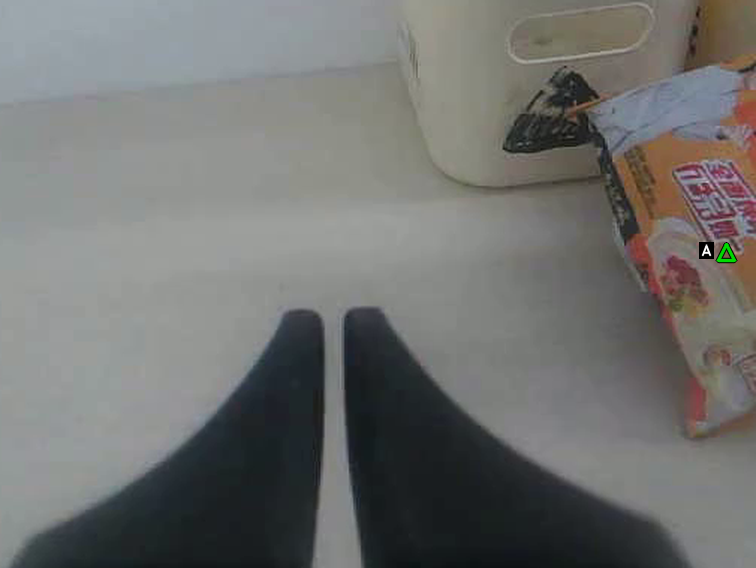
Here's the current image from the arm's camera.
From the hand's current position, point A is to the right.
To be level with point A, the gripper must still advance 6 in.
